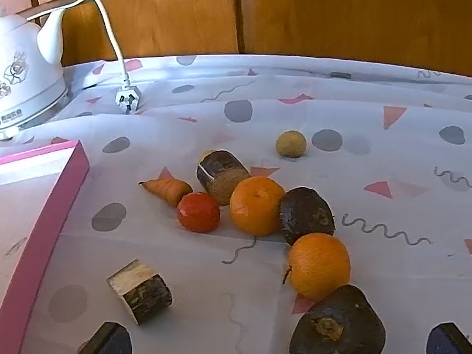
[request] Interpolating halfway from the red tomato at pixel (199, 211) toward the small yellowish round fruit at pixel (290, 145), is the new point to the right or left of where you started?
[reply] right
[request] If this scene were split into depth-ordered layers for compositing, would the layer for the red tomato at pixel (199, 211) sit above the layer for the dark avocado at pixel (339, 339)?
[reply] no
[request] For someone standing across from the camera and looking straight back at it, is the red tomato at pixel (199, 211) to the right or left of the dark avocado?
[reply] right
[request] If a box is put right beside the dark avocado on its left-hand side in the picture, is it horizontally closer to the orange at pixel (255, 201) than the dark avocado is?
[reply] yes
